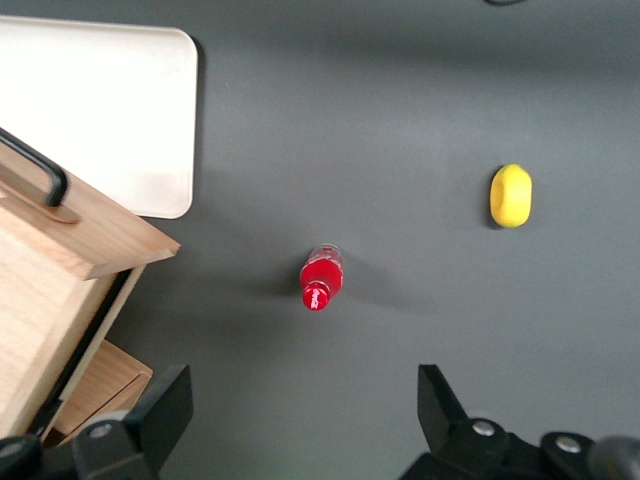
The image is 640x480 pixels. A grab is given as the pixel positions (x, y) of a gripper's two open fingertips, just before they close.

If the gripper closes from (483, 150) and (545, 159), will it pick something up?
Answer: No

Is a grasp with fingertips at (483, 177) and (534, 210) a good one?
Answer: Yes

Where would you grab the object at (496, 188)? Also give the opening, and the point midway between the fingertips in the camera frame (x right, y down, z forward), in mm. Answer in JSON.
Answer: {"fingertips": [[482, 195], [536, 193]], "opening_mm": 73, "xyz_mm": [256, -64, 532]}

